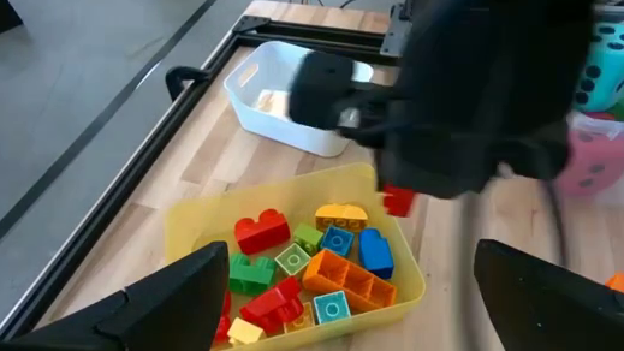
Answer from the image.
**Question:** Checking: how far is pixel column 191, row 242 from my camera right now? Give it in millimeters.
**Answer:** around 499 mm

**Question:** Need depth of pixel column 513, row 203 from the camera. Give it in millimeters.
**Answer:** around 513 mm

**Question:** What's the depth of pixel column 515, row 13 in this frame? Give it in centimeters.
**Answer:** around 12.8 cm

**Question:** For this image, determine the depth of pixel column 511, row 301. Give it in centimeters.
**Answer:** around 8.8 cm

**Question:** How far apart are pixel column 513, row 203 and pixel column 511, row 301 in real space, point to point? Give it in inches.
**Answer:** around 18.9 in

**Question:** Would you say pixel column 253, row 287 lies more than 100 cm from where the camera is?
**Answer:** no

